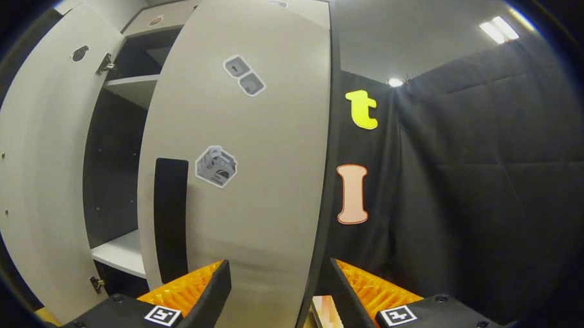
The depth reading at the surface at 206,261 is 25.0 cm.
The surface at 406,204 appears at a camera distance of 90.6 cm.
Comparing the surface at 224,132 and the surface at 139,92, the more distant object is the surface at 139,92.
